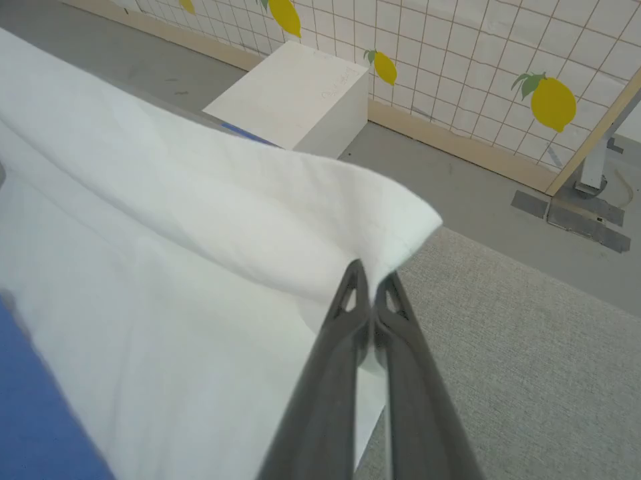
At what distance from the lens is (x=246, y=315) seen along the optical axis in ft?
0.711

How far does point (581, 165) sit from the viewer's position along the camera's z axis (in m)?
0.622

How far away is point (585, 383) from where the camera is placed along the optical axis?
183 millimetres

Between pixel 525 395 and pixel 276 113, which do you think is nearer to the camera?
pixel 525 395

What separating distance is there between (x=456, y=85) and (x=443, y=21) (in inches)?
4.75

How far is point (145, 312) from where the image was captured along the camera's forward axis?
224 millimetres

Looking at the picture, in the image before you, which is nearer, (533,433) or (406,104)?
(533,433)

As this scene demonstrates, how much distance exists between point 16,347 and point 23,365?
1.4 centimetres

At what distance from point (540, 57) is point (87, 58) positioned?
1.329 meters

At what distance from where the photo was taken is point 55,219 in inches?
10.51

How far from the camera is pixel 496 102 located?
23.47 inches

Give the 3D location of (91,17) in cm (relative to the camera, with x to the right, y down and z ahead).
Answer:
(-84.6, -82.4, 125.3)

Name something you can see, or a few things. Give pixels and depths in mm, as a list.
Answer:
- white box [290, 93]: 695 mm

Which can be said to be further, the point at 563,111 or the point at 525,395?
the point at 563,111

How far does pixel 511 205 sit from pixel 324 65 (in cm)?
52.2

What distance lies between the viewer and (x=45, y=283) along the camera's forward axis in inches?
9.49

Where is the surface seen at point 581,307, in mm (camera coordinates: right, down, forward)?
(192, 50, 218)

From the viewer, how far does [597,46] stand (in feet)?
1.424
